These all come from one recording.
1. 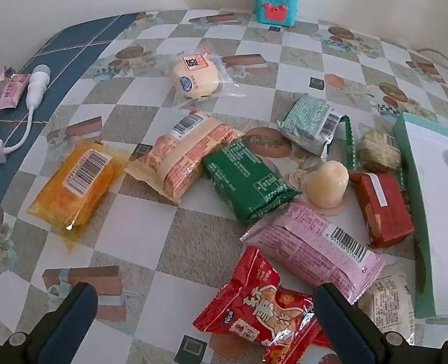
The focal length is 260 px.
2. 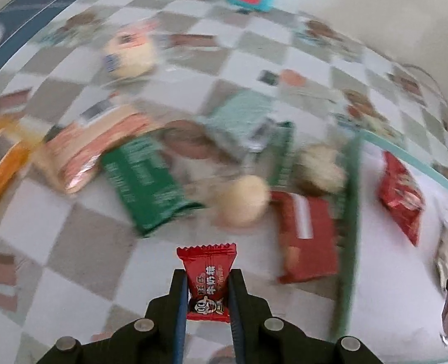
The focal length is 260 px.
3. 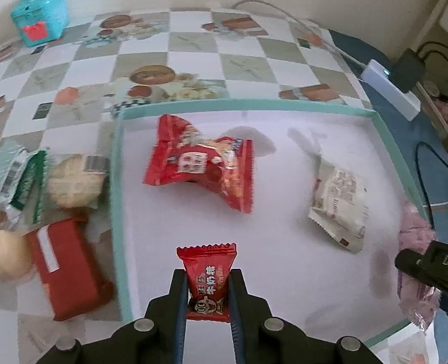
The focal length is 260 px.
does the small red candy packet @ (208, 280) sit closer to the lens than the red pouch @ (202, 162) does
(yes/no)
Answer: yes
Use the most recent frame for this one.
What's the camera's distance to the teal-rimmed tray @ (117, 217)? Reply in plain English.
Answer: The depth is 16.1 centimetres.
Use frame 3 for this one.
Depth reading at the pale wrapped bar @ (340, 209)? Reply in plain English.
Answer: Looks like 20.1 centimetres.
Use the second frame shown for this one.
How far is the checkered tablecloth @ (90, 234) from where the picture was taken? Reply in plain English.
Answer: I'd say 18.1 centimetres.
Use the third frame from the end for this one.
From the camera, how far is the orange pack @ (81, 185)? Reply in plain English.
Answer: I'd estimate 20.5 centimetres.
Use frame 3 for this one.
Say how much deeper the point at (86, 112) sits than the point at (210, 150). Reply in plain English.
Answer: About 6.1 centimetres further away.
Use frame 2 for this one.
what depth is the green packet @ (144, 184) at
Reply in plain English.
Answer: Around 18.0 centimetres.
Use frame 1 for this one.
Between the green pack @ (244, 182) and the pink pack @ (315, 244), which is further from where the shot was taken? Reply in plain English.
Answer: The green pack is further.
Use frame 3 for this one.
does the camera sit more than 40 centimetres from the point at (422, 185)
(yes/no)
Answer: no
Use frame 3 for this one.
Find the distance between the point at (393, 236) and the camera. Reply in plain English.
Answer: It's roughly 22.3 centimetres from the lens.
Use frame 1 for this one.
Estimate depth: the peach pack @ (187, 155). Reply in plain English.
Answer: It's about 22.5 centimetres away.
